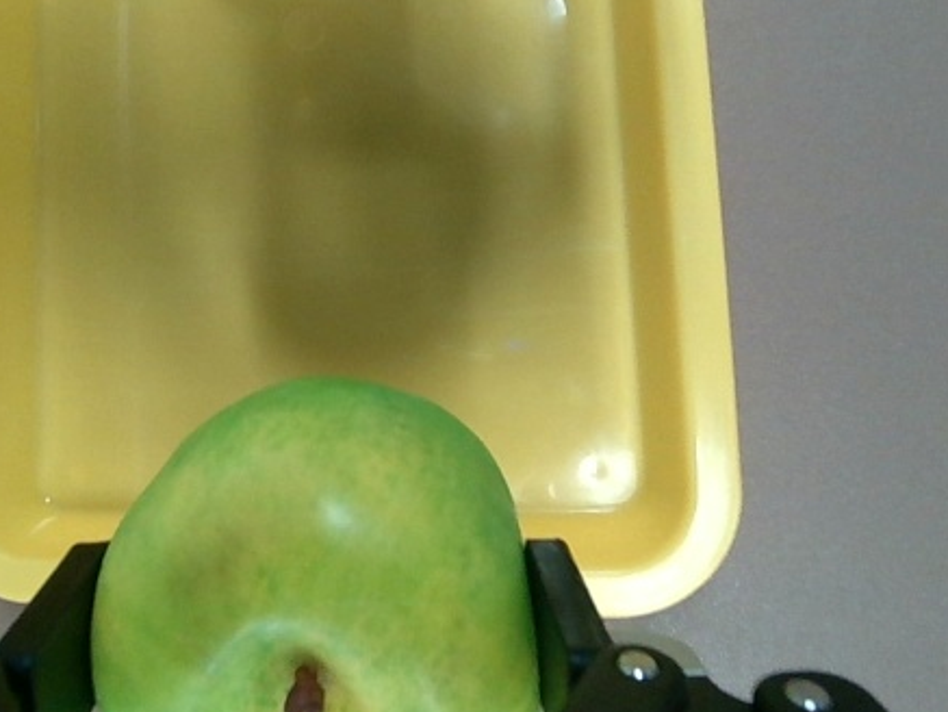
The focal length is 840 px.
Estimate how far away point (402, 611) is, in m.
0.12
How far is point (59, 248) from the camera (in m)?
0.32
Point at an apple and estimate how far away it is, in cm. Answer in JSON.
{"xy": [311, 611], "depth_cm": 12.5}
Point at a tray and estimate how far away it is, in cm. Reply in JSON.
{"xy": [339, 100], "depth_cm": 30.2}
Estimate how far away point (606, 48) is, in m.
0.29
